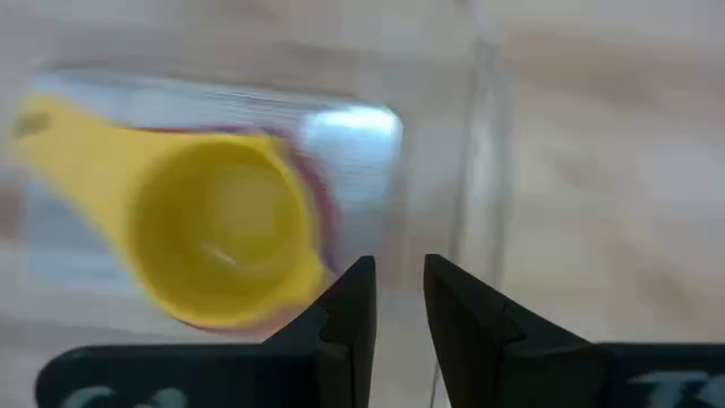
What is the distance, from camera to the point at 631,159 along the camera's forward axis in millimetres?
208

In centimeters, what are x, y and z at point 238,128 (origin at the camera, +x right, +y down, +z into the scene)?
(-7.1, -4.4, 20.5)

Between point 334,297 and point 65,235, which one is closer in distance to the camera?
point 334,297

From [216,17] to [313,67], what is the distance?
59 mm

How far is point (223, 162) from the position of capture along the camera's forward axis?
179 mm

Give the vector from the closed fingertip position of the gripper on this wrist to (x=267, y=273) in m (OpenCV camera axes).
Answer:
(-0.058, 0.013, 0.070)

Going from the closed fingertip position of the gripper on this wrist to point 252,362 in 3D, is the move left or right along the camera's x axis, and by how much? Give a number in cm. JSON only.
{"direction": "left", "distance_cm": 2.1}

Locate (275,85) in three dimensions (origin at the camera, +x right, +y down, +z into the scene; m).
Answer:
(-0.050, -0.068, 0.203)

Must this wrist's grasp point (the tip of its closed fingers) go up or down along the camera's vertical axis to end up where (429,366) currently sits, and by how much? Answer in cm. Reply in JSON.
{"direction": "down", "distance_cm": 7.5}

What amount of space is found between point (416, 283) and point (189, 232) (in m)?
0.124

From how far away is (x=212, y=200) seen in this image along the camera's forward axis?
0.184 meters

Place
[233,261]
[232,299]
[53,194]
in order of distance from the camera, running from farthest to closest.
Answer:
[53,194], [233,261], [232,299]

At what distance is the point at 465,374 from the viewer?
0.074 m

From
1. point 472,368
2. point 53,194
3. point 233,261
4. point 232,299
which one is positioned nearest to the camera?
point 472,368

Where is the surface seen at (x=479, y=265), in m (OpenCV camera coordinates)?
(0.066, 0.034, 0.212)

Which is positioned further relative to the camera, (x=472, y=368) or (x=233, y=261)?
(x=233, y=261)

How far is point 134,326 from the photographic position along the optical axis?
21.2 cm

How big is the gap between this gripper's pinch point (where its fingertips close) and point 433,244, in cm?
10.5

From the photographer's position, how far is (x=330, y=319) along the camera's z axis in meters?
0.067

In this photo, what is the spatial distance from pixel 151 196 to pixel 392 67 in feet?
0.454

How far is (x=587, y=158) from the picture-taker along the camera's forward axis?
208 millimetres

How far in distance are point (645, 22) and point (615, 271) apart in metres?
0.142

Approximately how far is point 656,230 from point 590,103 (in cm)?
8.4

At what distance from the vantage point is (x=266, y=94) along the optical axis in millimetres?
203

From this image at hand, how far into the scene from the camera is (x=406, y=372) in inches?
8.50

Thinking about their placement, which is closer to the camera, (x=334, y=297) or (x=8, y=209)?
(x=334, y=297)
